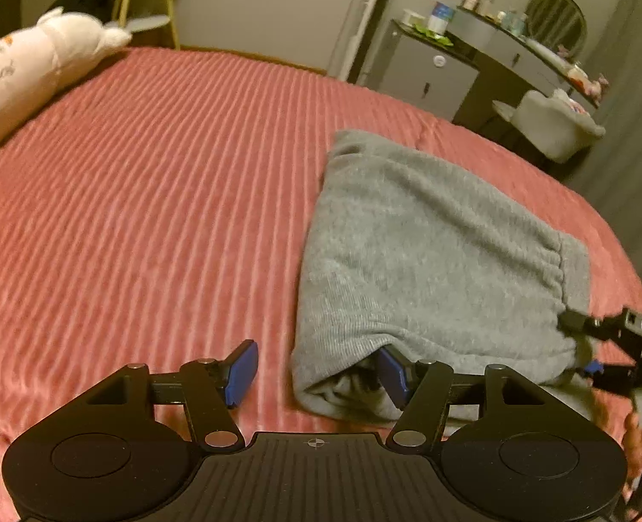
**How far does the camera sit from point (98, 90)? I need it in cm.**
Depth: 33.5 centimeters.

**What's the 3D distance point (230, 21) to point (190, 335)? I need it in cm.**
About 185.0 centimeters, straight-line.

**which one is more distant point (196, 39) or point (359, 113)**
point (196, 39)

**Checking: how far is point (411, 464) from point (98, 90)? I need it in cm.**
Looks like 52.9 centimeters.

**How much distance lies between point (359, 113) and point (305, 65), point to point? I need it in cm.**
Just about 145.8 centimeters.

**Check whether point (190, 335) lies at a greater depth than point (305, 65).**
No.

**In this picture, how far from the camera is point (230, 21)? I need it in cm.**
Maybe 136.6 centimeters.

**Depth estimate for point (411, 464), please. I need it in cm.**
Looks like 5.4 centimeters.

